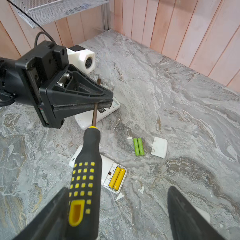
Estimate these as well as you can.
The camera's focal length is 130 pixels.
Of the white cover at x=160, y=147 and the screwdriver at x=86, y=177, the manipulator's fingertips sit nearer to the screwdriver.
